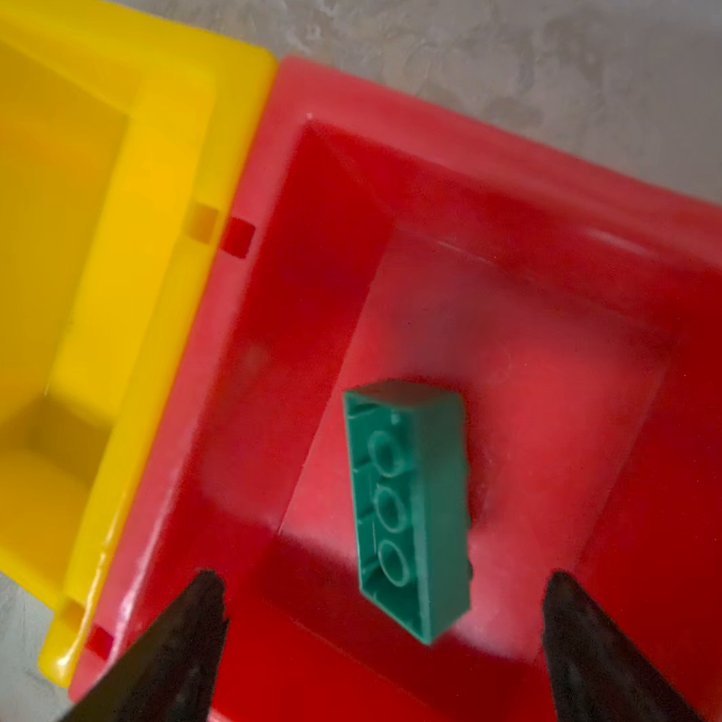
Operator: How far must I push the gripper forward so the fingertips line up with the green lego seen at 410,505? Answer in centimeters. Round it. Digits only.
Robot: 3
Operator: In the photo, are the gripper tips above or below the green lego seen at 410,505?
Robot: below
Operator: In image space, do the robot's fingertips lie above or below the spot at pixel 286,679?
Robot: above
